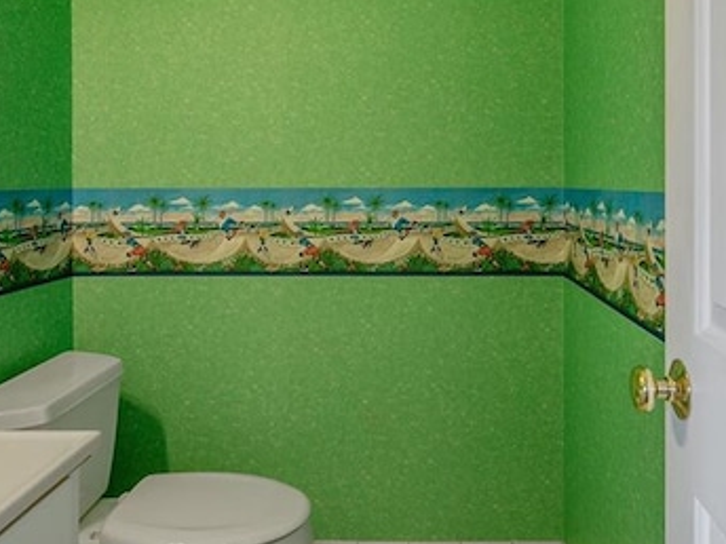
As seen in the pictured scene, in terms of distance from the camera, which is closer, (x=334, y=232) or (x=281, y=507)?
(x=281, y=507)

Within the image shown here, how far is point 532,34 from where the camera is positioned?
2137mm

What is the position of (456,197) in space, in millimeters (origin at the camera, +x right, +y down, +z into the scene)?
(285, -227, 2211)

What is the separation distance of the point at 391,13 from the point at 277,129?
48 cm

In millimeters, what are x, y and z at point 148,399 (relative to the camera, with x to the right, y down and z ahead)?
(-638, 378, 2306)

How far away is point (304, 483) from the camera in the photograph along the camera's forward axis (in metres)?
2.30

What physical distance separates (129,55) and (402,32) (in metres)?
0.81

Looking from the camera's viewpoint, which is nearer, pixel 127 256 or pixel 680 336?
pixel 680 336

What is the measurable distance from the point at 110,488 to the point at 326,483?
2.15ft

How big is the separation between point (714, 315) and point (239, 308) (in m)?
1.72

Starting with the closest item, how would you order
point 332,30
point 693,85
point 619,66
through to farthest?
point 693,85, point 619,66, point 332,30

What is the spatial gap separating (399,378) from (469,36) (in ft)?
3.41

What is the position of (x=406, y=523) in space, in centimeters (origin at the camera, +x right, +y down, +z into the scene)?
(14, 76, 230)

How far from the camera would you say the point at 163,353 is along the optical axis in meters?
2.29

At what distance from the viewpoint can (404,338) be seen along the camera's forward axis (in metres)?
2.24

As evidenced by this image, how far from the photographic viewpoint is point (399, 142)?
2.19 meters

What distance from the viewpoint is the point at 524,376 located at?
224 cm

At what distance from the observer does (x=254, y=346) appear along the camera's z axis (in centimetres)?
227

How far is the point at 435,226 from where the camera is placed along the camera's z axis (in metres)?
2.22

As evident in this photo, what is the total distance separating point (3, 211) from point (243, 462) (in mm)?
981

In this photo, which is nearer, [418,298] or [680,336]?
[680,336]

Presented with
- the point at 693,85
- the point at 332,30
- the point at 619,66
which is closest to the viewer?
the point at 693,85

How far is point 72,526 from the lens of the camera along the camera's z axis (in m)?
1.14
